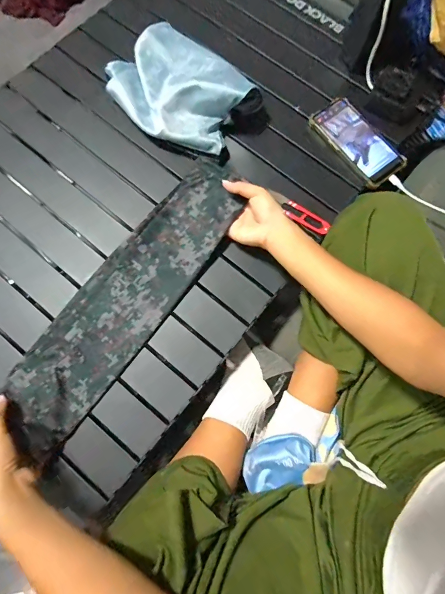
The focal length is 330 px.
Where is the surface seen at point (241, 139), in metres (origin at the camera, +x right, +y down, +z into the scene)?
(0.032, -0.263, 0.548)

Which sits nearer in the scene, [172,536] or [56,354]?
[172,536]

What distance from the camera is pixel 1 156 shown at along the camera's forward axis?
53.5 centimetres

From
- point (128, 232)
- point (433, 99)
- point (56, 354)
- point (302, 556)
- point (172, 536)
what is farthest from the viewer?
point (433, 99)

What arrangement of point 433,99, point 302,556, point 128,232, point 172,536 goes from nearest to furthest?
1. point 172,536
2. point 302,556
3. point 128,232
4. point 433,99

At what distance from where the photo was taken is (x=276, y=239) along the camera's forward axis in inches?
17.23

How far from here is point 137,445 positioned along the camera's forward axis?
44.0 centimetres

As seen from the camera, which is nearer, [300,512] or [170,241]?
[300,512]

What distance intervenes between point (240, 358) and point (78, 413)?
0.796 feet

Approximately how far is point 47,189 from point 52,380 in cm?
29.9

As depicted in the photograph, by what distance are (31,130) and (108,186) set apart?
16.2 cm

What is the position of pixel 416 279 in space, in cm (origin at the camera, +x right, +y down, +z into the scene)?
(24.8, -2.3, 42.0)

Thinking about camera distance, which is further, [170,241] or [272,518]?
[170,241]

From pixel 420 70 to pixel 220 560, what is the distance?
790 mm

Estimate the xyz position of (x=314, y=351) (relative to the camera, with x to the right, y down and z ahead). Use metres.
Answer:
(0.130, 0.078, 0.469)

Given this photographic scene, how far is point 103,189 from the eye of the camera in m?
0.534

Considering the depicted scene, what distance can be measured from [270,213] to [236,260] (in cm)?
9.6

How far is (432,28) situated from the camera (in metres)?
0.522

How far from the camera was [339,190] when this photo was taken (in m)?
0.544

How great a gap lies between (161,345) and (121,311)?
77 mm

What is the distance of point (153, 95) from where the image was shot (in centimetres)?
53.7

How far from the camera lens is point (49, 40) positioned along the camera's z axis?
3.862 ft

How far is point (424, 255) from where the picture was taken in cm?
42.9
